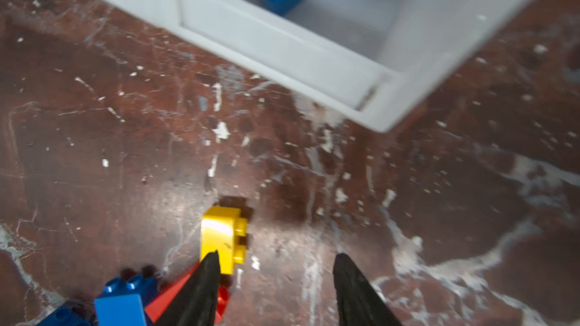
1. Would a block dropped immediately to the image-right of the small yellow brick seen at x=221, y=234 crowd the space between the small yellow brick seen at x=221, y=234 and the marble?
no
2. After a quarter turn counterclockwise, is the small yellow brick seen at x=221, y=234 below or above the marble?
above
